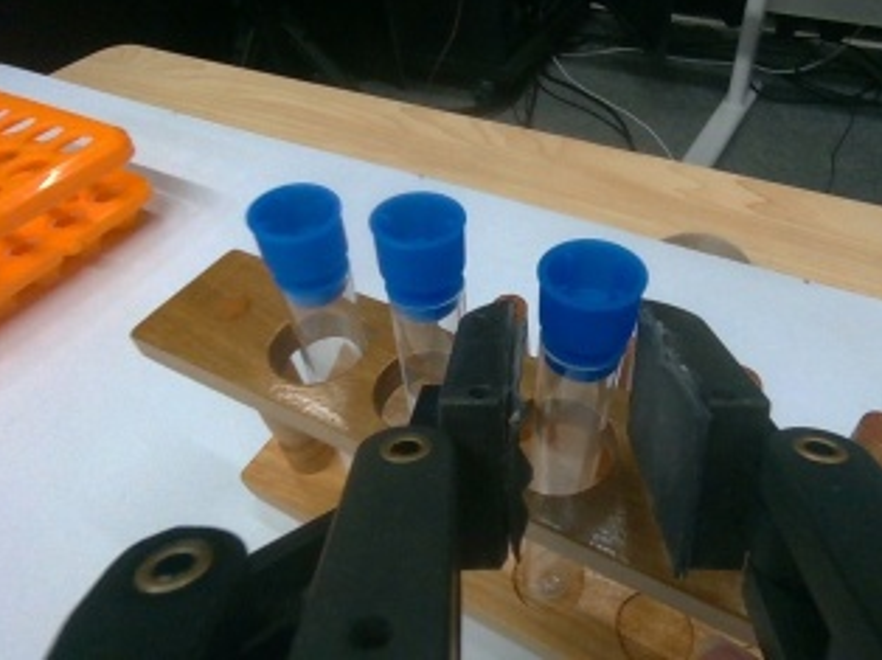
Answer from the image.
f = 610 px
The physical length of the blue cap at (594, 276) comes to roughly 1.8 cm.
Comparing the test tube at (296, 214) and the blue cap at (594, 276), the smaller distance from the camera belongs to the blue cap.
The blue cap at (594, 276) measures 1.2 cm across.
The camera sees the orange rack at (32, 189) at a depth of 26.2 cm.
